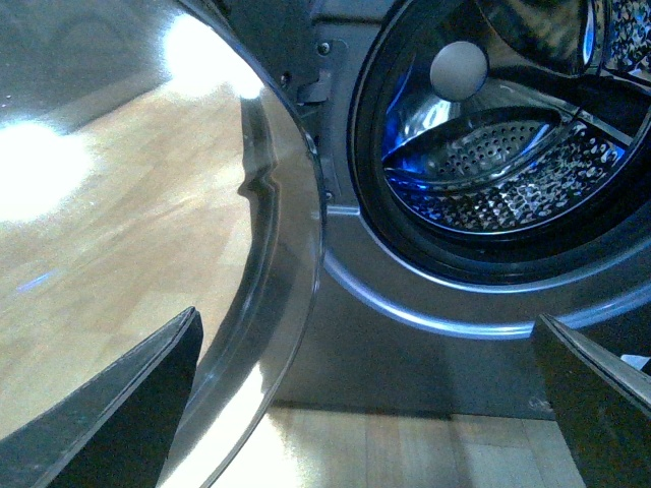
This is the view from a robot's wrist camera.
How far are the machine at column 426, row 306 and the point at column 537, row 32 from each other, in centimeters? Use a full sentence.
The Euclidean distance from the machine at column 426, row 306 to the point at column 537, row 32 measures 56.4 cm.

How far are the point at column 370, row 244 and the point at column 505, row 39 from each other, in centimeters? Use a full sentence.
The Euclidean distance from the point at column 370, row 244 to the point at column 505, row 39 measures 53.7 cm.

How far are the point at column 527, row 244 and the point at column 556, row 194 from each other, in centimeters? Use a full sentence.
The Euclidean distance from the point at column 527, row 244 to the point at column 556, row 194 measures 28.3 cm.

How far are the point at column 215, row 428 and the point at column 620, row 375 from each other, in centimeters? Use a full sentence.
The Euclidean distance from the point at column 215, row 428 to the point at column 620, row 375 measures 25.1 cm.

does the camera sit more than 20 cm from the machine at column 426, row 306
yes

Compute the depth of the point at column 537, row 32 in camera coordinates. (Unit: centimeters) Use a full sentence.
From where the picture was taken, the point at column 537, row 32 is about 72.1 cm away.

